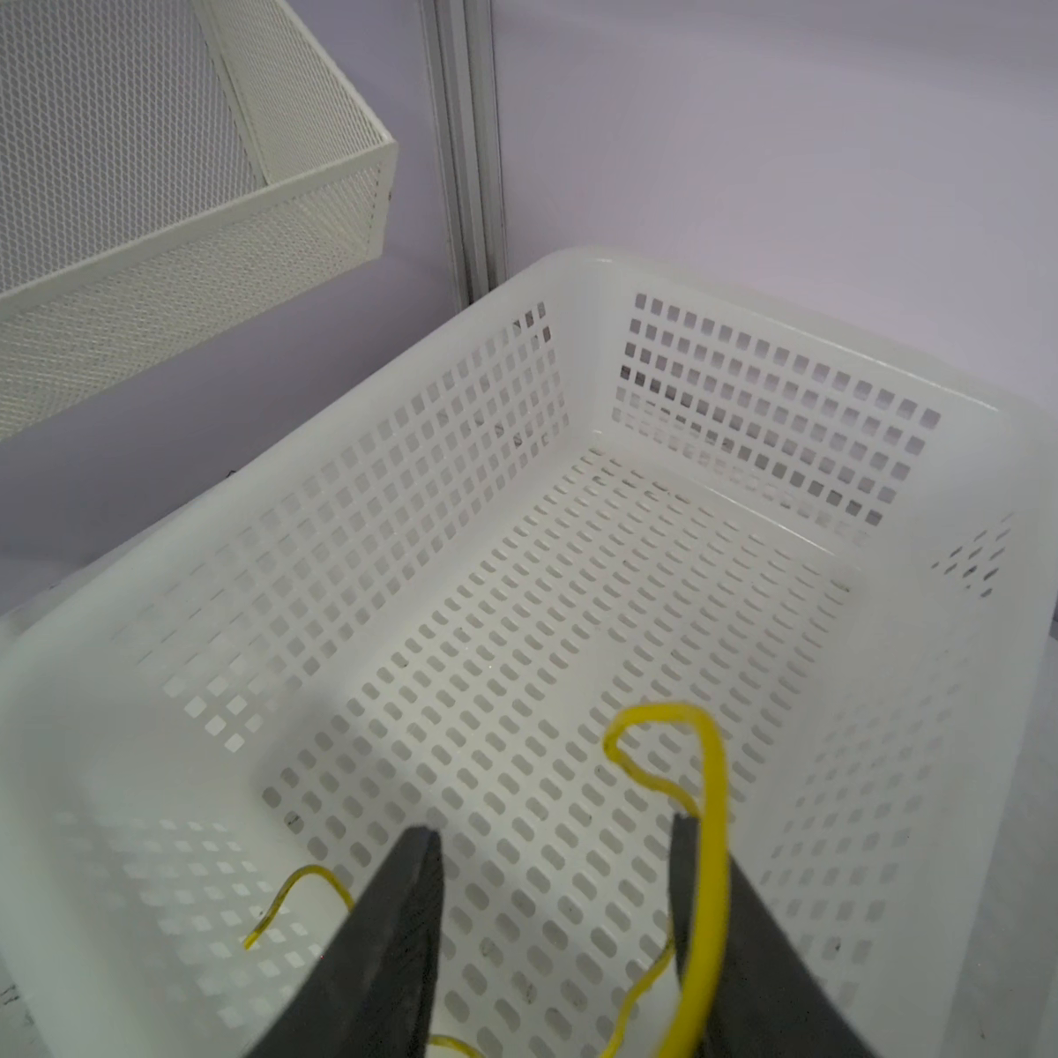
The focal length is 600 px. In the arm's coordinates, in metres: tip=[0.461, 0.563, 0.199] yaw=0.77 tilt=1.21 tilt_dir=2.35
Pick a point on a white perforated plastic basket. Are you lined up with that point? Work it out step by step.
White perforated plastic basket: pixel (651, 490)
Spot straight below the gripper: (555, 987)
Gap right in the image: about 0.061 m
Gap up in the image: about 0.224 m
Image right, in the arm's axes = (cos(yaw), sin(yaw)) = (cos(0.77), sin(0.77)) = (0.718, 0.696)
Image up, in the arm's axes = (-sin(yaw), cos(yaw)) = (-0.696, 0.718)
Move = gap right * image right + gap up * image up = 0.061 * (0.718, 0.696) + 0.224 * (-0.696, 0.718) = (-0.112, 0.203) m
New position = tip + move = (0.461, 0.563) + (-0.112, 0.203) = (0.349, 0.766) m
Distance to move = sqrt((-0.112)^2 + 0.203^2) = 0.232 m
Lined up (within 0.02 m)? 0.232 >= 0.02, so no
